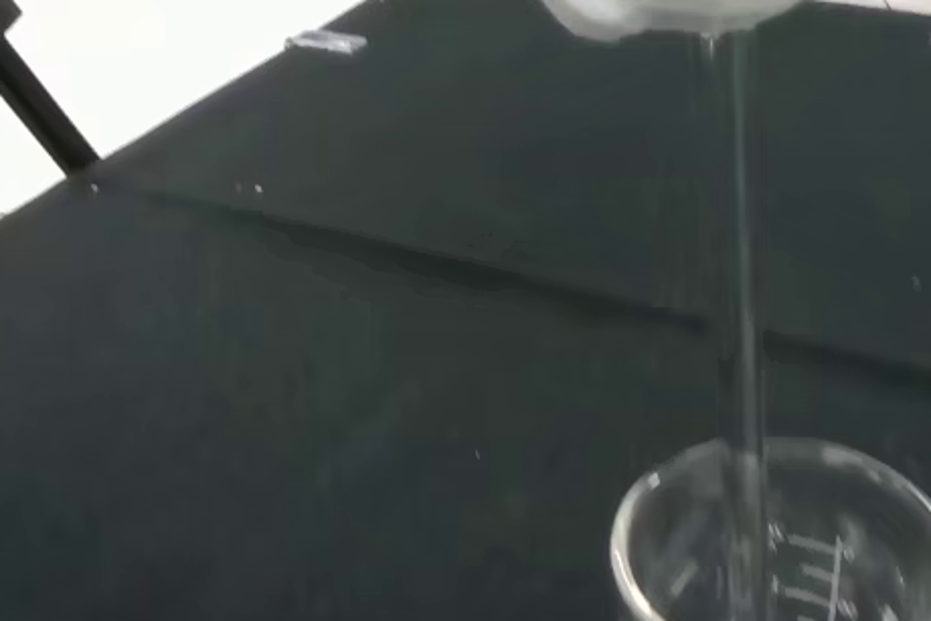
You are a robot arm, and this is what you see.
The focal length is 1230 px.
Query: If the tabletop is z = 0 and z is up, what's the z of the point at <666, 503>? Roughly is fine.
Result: ~9 centimetres
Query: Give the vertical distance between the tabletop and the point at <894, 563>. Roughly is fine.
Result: ~8 centimetres
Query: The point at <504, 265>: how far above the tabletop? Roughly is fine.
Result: ~0 centimetres
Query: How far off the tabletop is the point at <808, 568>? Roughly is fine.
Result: ~7 centimetres
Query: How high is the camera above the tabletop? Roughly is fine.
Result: ~27 centimetres
